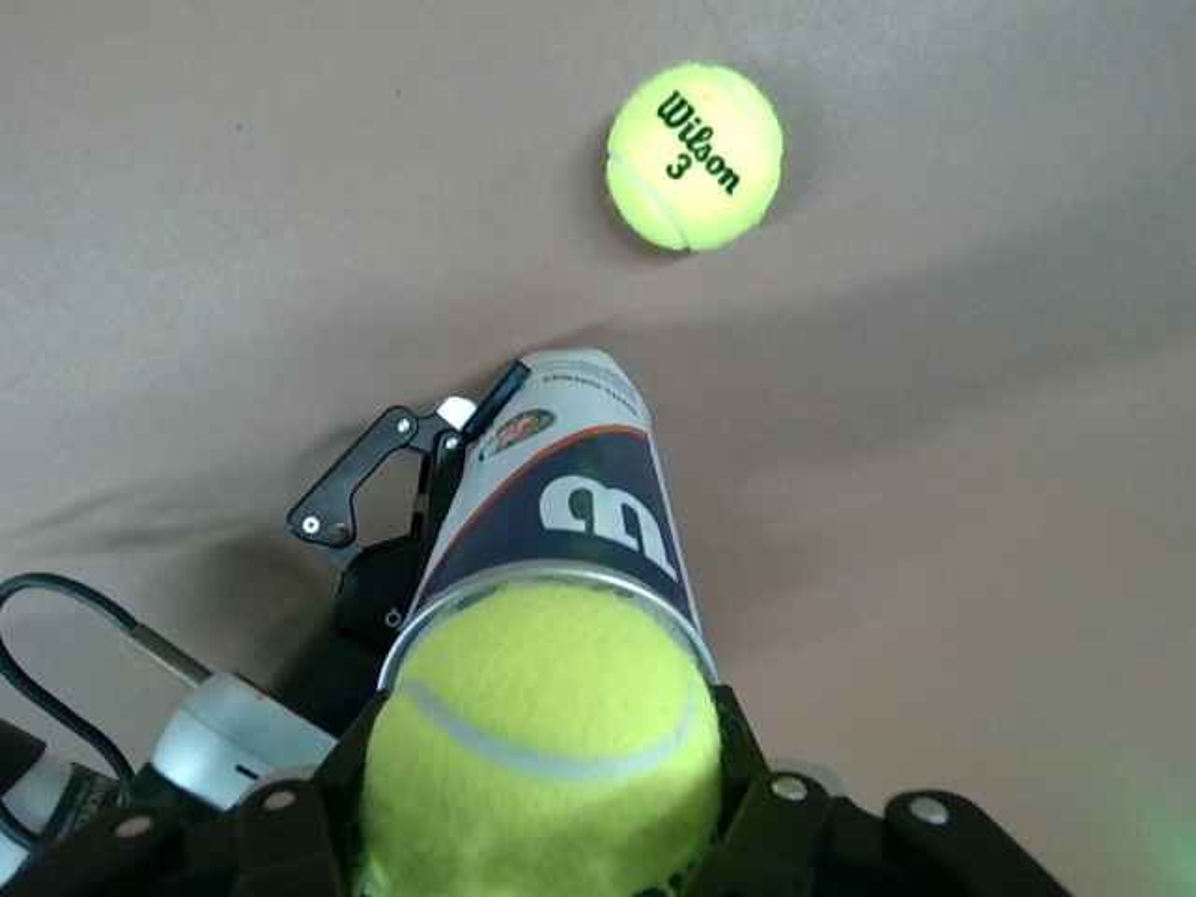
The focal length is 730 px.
Question: Do you think the can or the tennis ball at column 696, row 141 is closer to the camera?
Answer: the can

Question: Can the hand, opened 6 inches, get around the tennis ball at column 696, row 141?
Answer: yes

Question: Estimate how far the tennis ball at column 696, row 141 lies from the can at column 563, row 499 in the physical scene.
Answer: 6.1 inches

